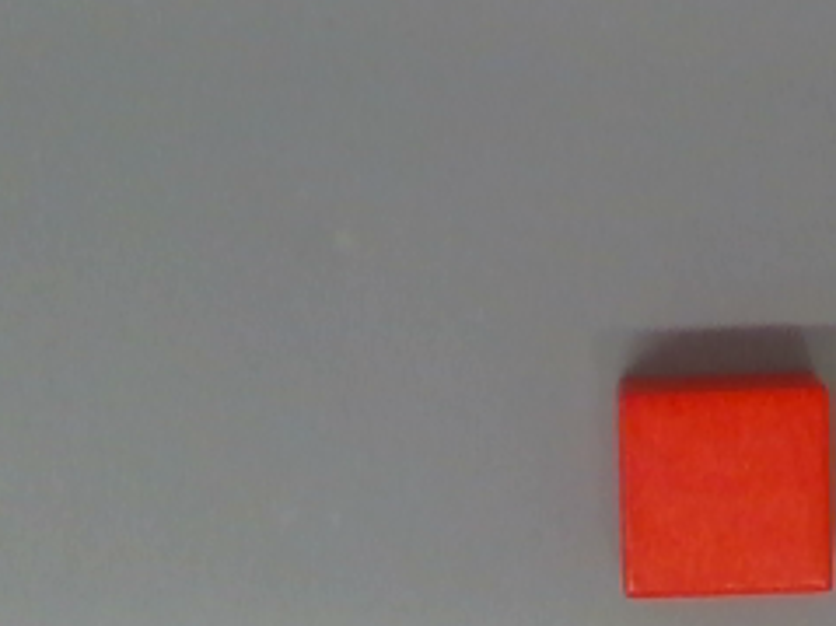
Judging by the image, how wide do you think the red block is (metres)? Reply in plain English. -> To fit around the red block, the fingers should spread 0.045 meters.
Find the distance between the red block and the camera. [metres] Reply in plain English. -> The range from the camera to the red block is 0.448 meters.
